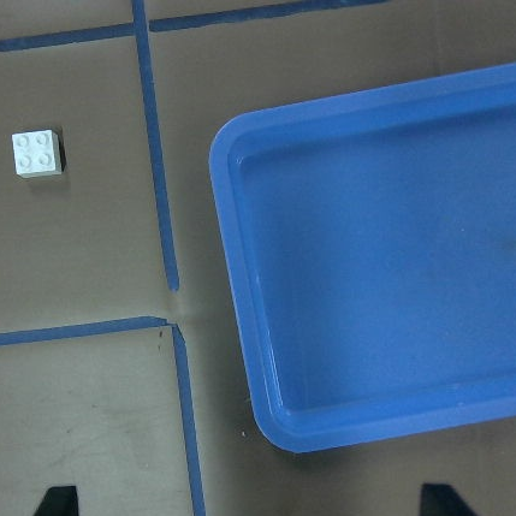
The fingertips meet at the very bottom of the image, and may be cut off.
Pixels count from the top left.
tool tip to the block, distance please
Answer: 36 centimeters
